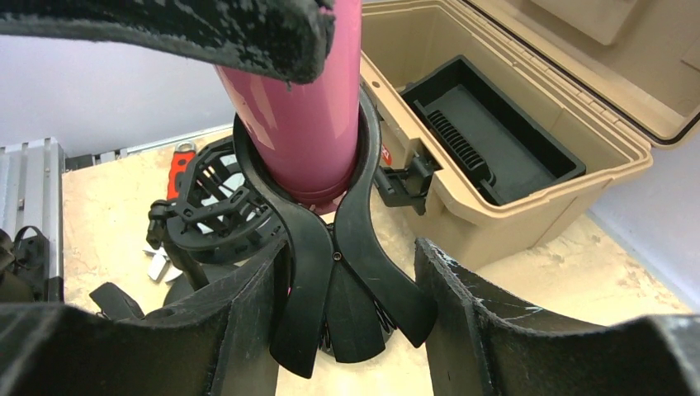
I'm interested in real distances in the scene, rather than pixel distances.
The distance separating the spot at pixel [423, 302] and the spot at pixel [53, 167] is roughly 65 cm.
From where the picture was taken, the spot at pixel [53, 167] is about 54 cm away.
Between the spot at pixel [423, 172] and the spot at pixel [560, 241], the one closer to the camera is the spot at pixel [423, 172].
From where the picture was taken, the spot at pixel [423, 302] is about 11 cm away.
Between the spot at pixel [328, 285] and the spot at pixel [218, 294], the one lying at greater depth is the spot at pixel [328, 285].
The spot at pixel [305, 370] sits 11 cm from the camera.
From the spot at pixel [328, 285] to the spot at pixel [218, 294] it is 3 cm.
